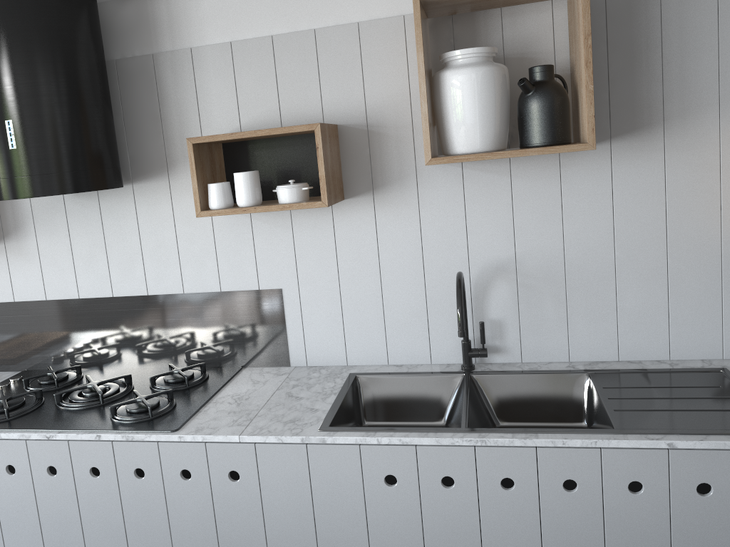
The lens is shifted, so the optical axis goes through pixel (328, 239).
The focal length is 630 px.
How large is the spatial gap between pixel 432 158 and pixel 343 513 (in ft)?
3.40

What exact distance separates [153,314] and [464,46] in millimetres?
1500

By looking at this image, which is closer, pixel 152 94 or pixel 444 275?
pixel 444 275

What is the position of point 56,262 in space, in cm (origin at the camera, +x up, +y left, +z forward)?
(-9, 109, 251)

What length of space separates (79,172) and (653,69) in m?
1.83

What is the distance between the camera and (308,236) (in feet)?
7.39

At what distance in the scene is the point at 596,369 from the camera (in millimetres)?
2020

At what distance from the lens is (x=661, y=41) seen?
1.90 m

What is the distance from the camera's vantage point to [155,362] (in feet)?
8.12

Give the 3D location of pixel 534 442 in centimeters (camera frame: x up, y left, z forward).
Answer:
(-52, -52, 160)

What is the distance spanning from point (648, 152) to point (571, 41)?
419 millimetres

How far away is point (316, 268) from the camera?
2265 mm

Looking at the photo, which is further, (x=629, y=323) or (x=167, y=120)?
(x=167, y=120)

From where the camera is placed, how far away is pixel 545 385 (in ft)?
6.63

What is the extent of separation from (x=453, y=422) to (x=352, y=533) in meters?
0.44

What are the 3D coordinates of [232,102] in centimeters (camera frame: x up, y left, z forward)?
(49, 35, 224)

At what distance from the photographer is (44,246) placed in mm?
2516

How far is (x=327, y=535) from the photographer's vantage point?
5.84 feet

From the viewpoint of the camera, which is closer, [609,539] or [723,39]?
[609,539]

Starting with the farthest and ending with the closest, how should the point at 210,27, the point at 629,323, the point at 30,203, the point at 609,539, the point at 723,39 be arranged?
the point at 30,203
the point at 210,27
the point at 629,323
the point at 723,39
the point at 609,539

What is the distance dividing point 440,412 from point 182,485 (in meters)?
0.85

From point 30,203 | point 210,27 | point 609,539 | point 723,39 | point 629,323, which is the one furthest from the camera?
point 30,203

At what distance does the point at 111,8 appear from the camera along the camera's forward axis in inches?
90.7
